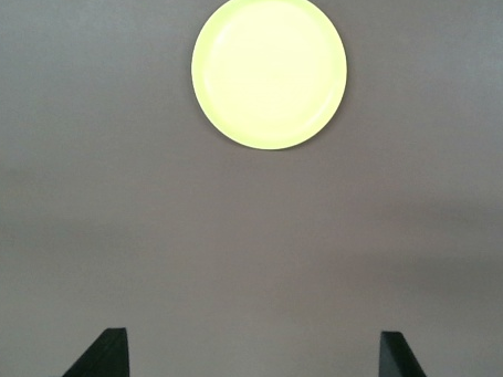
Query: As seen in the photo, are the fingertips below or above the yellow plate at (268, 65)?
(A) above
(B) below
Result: B
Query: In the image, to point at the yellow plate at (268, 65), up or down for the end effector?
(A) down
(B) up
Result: B
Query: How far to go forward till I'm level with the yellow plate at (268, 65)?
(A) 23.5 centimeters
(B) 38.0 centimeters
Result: B
